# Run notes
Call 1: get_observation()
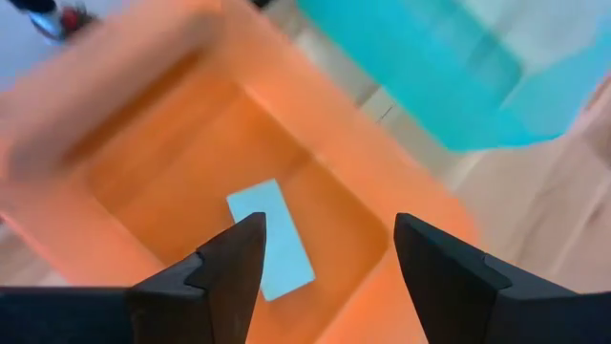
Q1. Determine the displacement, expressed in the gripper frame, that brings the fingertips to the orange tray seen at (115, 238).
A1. 11.4 cm left, then 3.3 cm down, then 4.7 cm forward.

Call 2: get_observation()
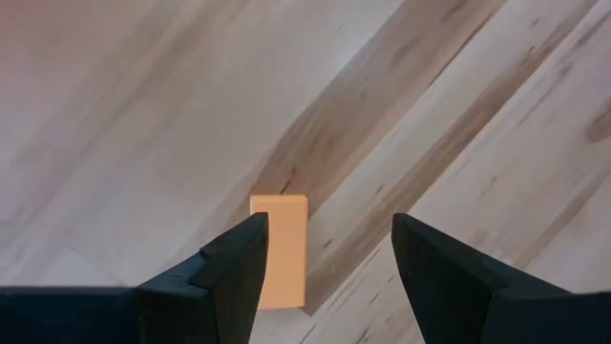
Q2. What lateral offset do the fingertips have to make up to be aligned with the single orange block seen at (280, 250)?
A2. 2.5 cm left.

